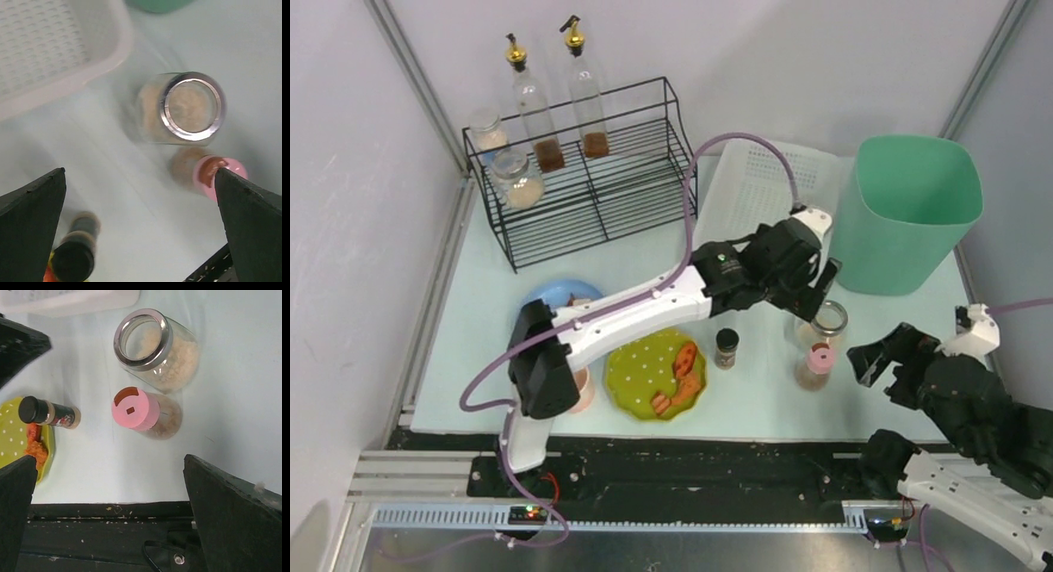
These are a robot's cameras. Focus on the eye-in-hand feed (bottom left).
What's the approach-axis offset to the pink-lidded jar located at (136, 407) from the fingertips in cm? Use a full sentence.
Along where the gripper points, the separation between its tips and the pink-lidded jar located at (136, 407) is 11.5 cm.
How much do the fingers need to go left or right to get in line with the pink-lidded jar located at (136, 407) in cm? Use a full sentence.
The side offset from the fingertips to the pink-lidded jar located at (136, 407) works out to 2.8 cm right.
